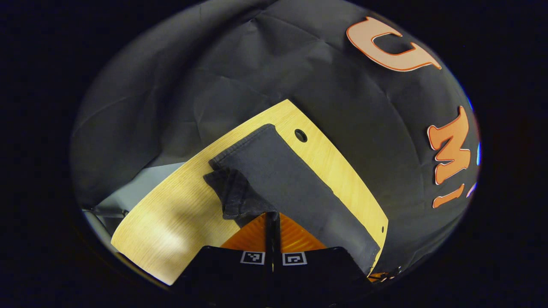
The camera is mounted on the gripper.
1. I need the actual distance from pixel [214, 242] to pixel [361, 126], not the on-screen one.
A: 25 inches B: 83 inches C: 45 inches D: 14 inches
A: 25 inches
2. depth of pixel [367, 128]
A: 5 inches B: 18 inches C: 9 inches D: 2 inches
B: 18 inches
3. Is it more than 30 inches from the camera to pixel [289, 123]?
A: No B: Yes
A: No
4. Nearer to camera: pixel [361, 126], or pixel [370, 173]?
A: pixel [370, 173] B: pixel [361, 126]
B: pixel [361, 126]
